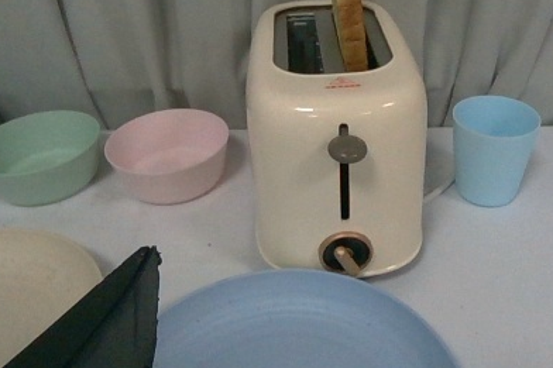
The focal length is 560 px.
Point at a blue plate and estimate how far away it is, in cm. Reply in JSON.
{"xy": [302, 363], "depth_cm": 37.0}
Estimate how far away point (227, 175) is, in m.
0.56
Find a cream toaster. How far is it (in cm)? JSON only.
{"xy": [337, 137], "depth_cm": 35.4}
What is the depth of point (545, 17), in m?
0.54
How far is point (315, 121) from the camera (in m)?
0.36
